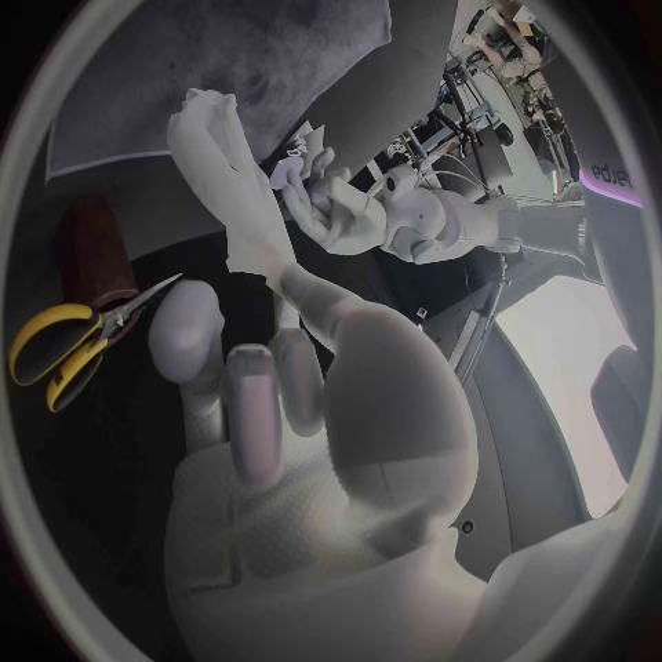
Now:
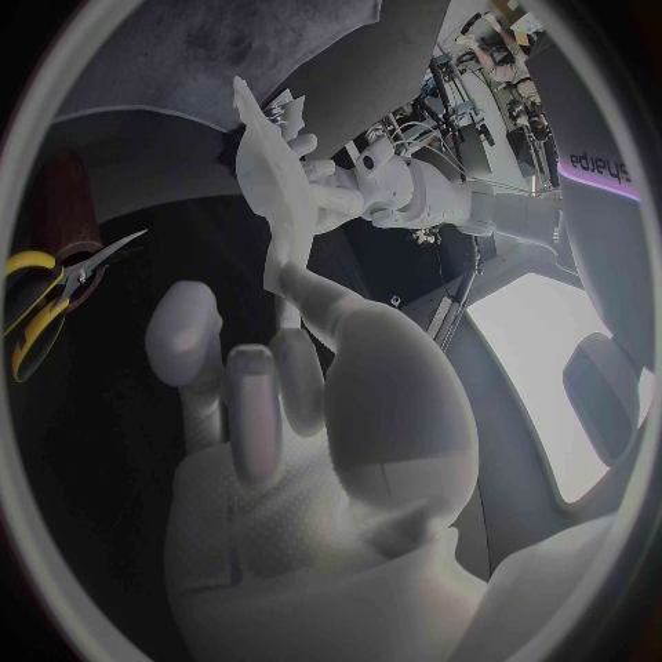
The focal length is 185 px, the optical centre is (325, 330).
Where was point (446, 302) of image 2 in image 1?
[473, 316]
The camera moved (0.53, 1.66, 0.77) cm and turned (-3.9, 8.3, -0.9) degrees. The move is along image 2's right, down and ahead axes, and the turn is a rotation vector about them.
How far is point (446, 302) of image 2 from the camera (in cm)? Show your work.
In image 1: (473, 316)
Lens distortion: too large to triangulate
Depth ≈ 69.7 cm
